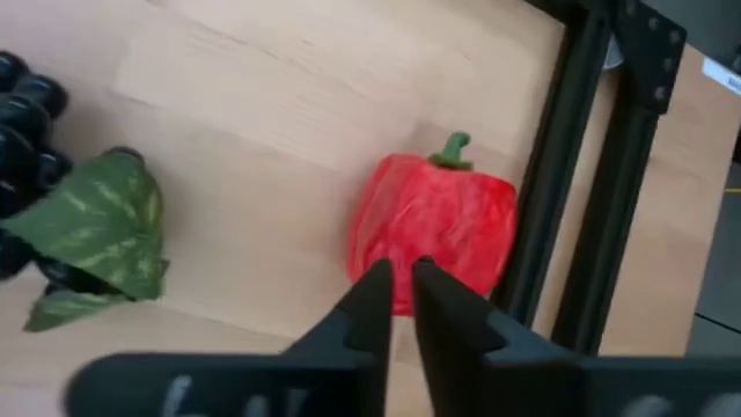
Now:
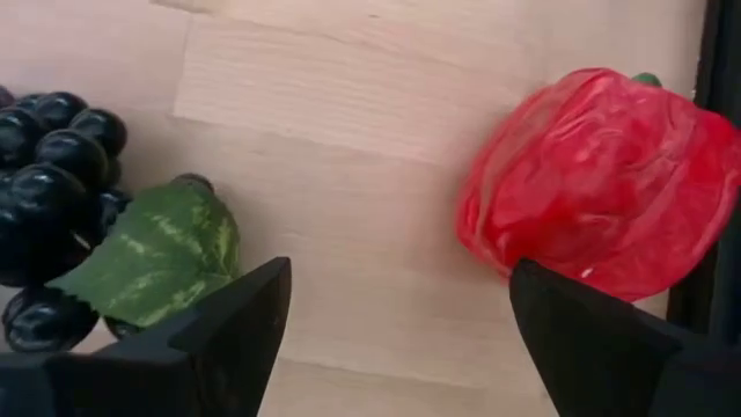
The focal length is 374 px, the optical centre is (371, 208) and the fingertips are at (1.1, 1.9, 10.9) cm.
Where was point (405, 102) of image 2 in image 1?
[319, 117]
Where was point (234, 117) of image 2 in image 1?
[171, 103]
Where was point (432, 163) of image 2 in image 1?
[335, 170]
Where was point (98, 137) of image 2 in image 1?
[44, 103]
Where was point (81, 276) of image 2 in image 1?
[27, 222]
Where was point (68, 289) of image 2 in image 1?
[14, 231]
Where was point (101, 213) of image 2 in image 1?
[39, 169]
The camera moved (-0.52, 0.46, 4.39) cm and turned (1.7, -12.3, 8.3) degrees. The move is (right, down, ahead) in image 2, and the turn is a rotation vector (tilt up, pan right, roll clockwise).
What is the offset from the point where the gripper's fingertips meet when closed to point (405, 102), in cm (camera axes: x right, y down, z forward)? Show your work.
Same point in image 1: (319, 117)
Lens distortion: small
Corrected for the turn = (319, 117) rotated by (-1.7, 12.3, -8.3) degrees = (388, 132)
Parallax in y = 132 - 102 = 30 px
Pixels from centre = 132 - 208 = -76 px
Depth = (focal length * move down - pixels from centre * move ahead) / parallax = (374 * 0.46 - (-76) * 4.39) / 30 = (172.04 - (-333.64)) / 30 = 505.68 / 30 = 16.9 cm
Right of the camera = (x - centre x) * depth / focal length = (405 - 371) * 16.9 / 374 = 1.5 cm
Down from the camera = (y - centre y) * depth / focal length = (102 - 208) * 16.9 / 374 = -4.8 cm
From the fingertips = (right, down, depth) - fingertips = (1.5, -4.8, 16.9) - (1.1, 1.9, 10.9) = (0.4, -6.7, 6.0) cm
Would the fingertips close on that exact spot? no
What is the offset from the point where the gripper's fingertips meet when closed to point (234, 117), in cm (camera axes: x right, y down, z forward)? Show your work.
Same point in image 1: (171, 103)
Lens distortion: small
Corrected for the turn = (171, 103) rotated by (-1.7, 12.3, -8.3) degrees = (255, 145)
Parallax in y = 145 - 117 = 28 px
Pixels from centre = 145 - 208 = -63 px
Depth = (focal length * move down - pixels from centre * move ahead) / parallax = (374 * 0.46 - (-63) * 4.39) / 28 = (172.04 - (-276.57)) / 28 = 448.61 / 28 = 16.0 cm
Right of the camera = (x - centre x) * depth / focal length = (234 - 371) * 16.0 / 374 = -5.9 cm
Down from the camera = (y - centre y) * depth / focal length = (117 - 208) * 16.0 / 374 = -3.9 cm
From the fingertips = (right, down, depth) - fingertips = (-5.9, -3.9, 16.0) - (1.1, 1.9, 10.9) = (-7.0, -5.8, 5.1) cm
Would the fingertips close on that exact spot? no
